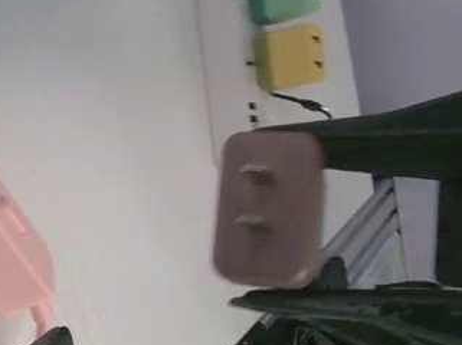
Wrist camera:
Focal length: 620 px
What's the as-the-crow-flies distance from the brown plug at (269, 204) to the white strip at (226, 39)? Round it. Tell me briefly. Just about 32 centimetres.
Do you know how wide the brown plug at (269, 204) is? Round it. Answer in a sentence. It measures about 3 centimetres.
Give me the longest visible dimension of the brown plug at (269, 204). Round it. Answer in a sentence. It comes to about 4 centimetres.
